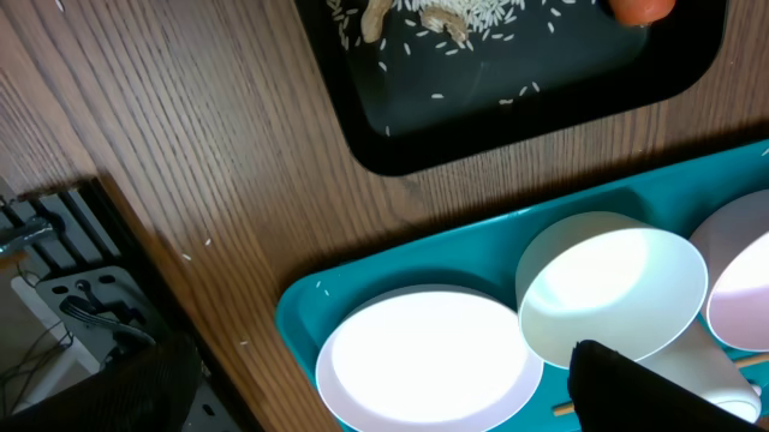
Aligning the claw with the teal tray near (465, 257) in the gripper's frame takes 2.3 inches right and 3.2 inches down.
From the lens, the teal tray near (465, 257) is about 11.4 inches away.
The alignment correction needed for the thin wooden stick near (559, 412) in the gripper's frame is 6.6 inches right and 10.3 inches down.
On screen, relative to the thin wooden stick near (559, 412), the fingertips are higher.
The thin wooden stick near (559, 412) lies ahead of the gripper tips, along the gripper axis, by 7.2 inches.
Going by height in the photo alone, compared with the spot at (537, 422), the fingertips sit higher.
